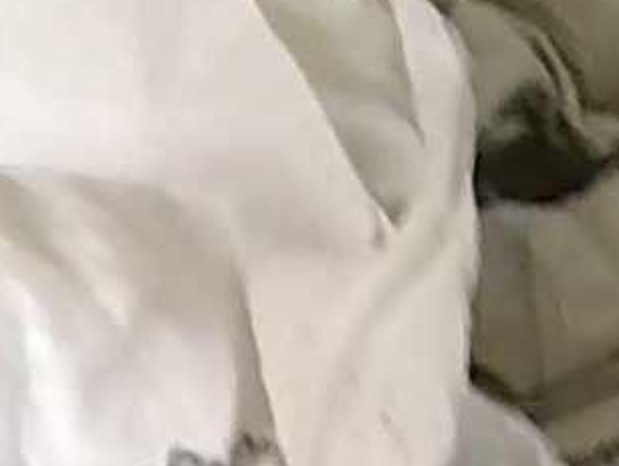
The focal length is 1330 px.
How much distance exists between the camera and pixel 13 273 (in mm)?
702

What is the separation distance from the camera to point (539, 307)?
71.1 cm

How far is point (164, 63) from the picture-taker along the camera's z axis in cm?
67.8

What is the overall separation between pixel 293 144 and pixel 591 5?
19.8cm

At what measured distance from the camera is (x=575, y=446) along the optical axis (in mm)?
730

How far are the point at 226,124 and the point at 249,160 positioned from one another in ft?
0.071

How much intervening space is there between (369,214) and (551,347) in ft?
0.409

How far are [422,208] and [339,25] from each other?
0.422 feet

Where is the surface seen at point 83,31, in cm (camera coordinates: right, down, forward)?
(-11.3, -10.2, 67.7)

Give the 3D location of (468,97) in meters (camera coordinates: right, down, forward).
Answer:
(0.082, -0.070, 0.685)

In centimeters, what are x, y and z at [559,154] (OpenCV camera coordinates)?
(14.5, -4.5, 76.3)

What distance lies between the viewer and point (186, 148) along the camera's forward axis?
2.238 feet

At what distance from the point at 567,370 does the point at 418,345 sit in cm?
12.6

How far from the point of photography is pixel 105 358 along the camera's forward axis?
2.319 feet

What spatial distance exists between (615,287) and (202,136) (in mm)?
228

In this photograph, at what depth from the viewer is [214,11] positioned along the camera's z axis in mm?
679

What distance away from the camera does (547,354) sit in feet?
2.339

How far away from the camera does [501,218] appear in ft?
2.352
